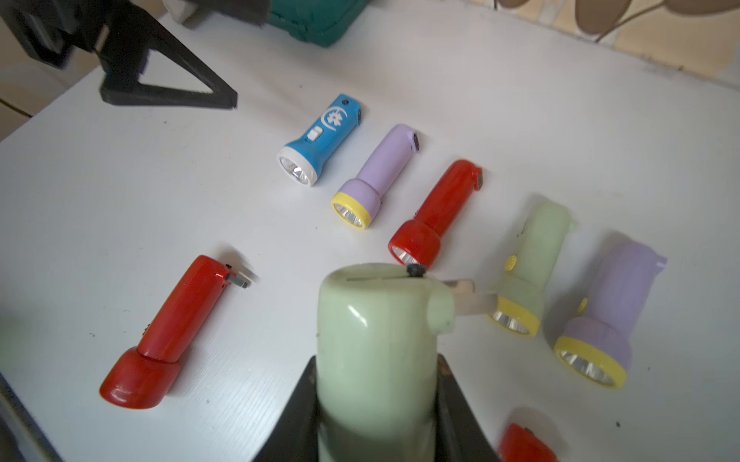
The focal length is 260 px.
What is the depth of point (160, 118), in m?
0.363
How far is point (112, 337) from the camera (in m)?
0.261
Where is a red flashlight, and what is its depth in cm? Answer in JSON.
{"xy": [142, 376], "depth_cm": 21.3}
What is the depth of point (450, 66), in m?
0.362
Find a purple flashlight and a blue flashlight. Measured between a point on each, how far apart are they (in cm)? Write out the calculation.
Purple flashlight: pixel (355, 203), depth ≈ 25.6 cm
Blue flashlight: pixel (304, 154), depth ≈ 27.7 cm
Difference across the image ≈ 7.6 cm
Depth difference = 27.7 - 25.6 = 2.1 cm
Total distance = sqrt(difference across the image^2 + depth difference^2) = sqrt(7.6^2 + 2.1^2) = 7.9 cm
